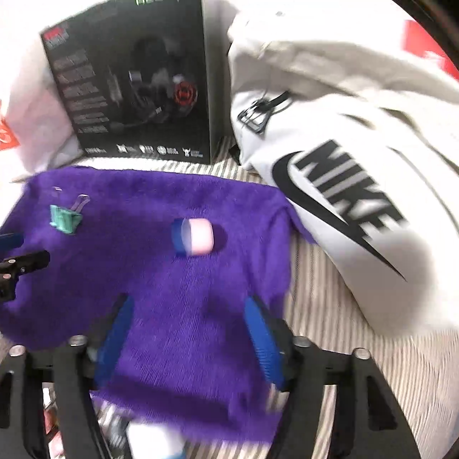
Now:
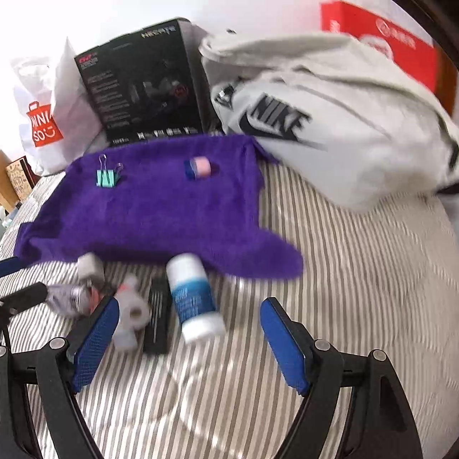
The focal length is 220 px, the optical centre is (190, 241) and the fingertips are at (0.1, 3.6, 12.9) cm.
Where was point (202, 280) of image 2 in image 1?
[176, 458]
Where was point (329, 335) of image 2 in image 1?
out of view
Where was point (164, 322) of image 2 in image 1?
out of view
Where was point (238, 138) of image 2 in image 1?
[265, 194]
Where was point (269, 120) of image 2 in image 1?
[327, 188]
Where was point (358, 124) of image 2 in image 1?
out of view
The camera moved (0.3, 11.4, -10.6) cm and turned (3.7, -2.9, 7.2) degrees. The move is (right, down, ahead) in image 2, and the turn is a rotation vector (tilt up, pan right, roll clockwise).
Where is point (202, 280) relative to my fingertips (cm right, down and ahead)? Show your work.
In image 1: (176, 458)
Lens distortion: too large to triangulate
Depth ≈ 18.9 cm
Right of the camera = (x - centre x) × depth / focal length = (202 - 190) × 18.9 / 220 = 1.0 cm
Down from the camera = (y - centre y) × depth / focal length = (280 - 241) × 18.9 / 220 = 3.4 cm
From the fingertips = (right, down, depth) - fingertips = (1.0, 3.4, 18.9) - (0.1, 3.6, 12.9) = (0.9, -0.2, 6.0) cm
Between the fingers? no
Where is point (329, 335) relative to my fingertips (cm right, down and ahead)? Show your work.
In image 1: out of view, so can't triangulate
Depth ≈ 15.8 cm
Right of the camera ≈ 12.8 cm
Down from the camera ≈ 8.7 cm
From the fingertips = (right, down, depth) - fingertips = (12.8, 8.7, 15.8) - (0.1, 3.6, 12.9) = (12.7, 5.1, 2.9) cm
Between the fingers? no
